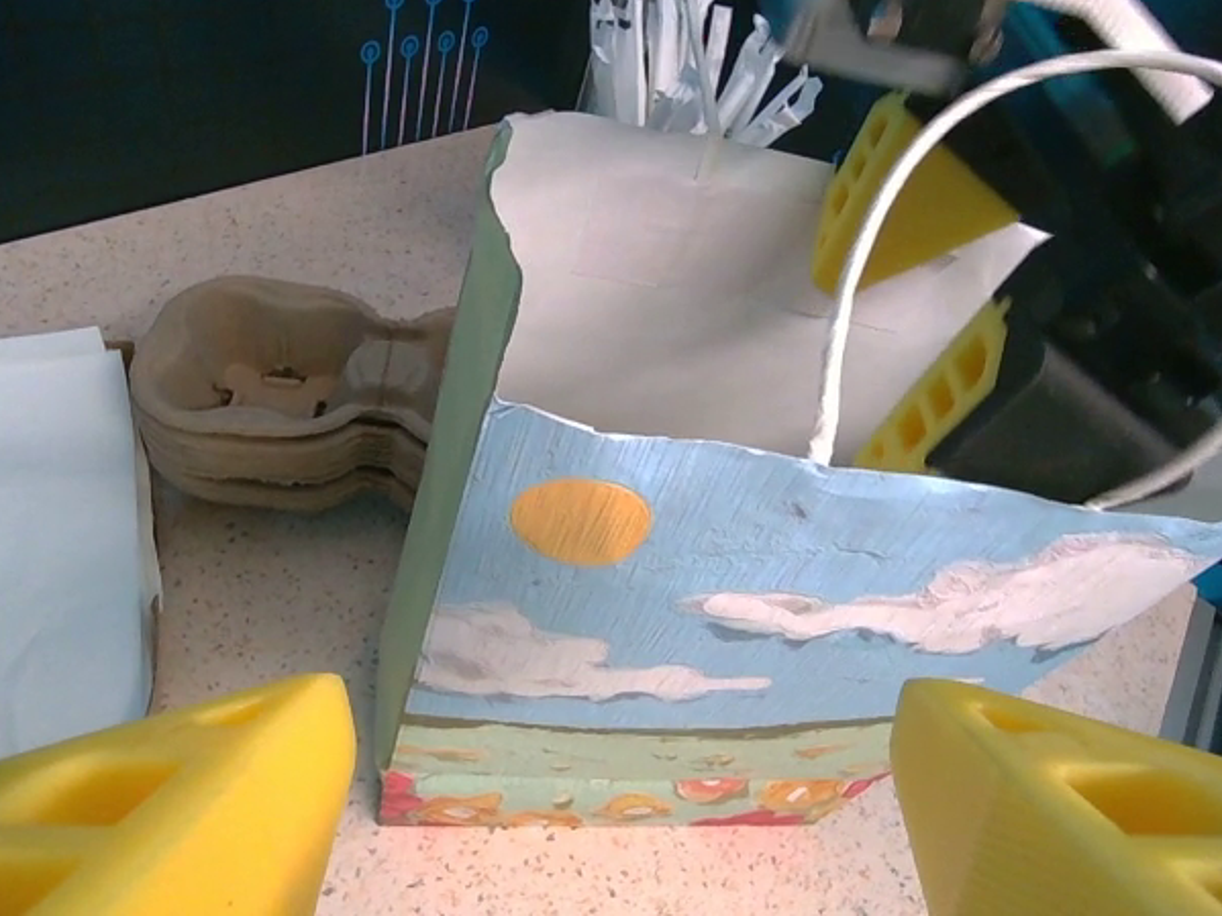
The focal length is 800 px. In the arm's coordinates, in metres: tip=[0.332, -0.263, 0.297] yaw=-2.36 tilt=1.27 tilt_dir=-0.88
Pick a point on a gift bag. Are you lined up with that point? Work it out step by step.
Gift bag: pixel (684, 621)
Spot straight below the gripper: below the picture
Error right in the picture ≈ 0.039 m
Error up in the picture ≈ 0.065 m
Picture right, in the arm's axes = (cos(yaw), sin(yaw)) = (cos(-2.36), sin(-2.36)) = (-0.710, -0.704)
Picture up, in the arm's axes = (-sin(yaw), cos(yaw)) = (0.704, -0.710)
Move = error right · picture right + error up · picture up = 0.039 · (-0.710, -0.704) + 0.065 · (0.704, -0.710) = (0.018, -0.074) m
Target = tip + move = (0.332, -0.263) + (0.018, -0.074) = (0.350, -0.337) m
Distance to move = √(0.018² + (-0.074)²) = 0.076 m
Lined up (within 0.02 m)? 0.076 ≥ 0.02, so no
